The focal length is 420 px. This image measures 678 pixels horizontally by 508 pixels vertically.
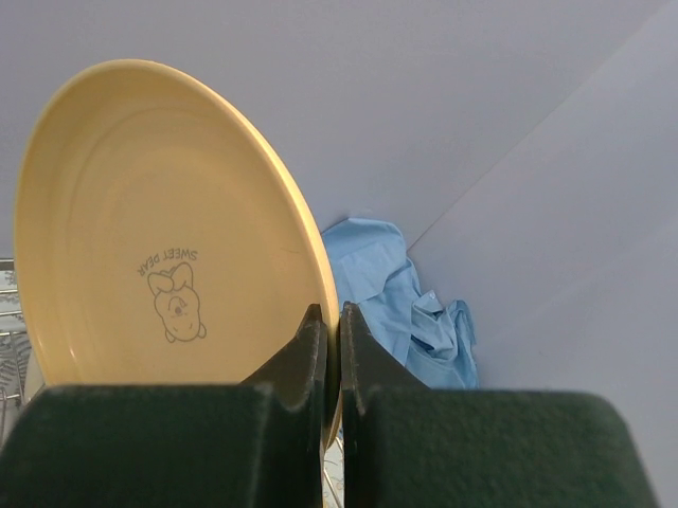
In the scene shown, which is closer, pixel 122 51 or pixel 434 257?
pixel 122 51

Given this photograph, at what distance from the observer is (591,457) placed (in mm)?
31

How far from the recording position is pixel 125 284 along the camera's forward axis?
0.204 metres

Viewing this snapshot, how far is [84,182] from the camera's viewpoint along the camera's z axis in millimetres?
200

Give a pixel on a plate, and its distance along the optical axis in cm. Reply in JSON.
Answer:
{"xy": [160, 234], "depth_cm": 18.7}

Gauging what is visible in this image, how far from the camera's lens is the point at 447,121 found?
0.590m

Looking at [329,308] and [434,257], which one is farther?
[434,257]

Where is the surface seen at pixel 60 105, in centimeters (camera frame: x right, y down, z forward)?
(-11.7, -6.4, 17.2)

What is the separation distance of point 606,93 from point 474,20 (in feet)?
0.900

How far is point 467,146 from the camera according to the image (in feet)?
2.156

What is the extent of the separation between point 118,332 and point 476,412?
22.0 centimetres

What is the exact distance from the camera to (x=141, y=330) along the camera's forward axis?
0.204 metres

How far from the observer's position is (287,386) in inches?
3.02

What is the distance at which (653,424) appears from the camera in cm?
54.8

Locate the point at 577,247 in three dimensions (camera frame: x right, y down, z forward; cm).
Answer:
(36.0, -1.7, 62.4)

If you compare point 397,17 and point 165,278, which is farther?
point 397,17

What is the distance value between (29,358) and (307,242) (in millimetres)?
411
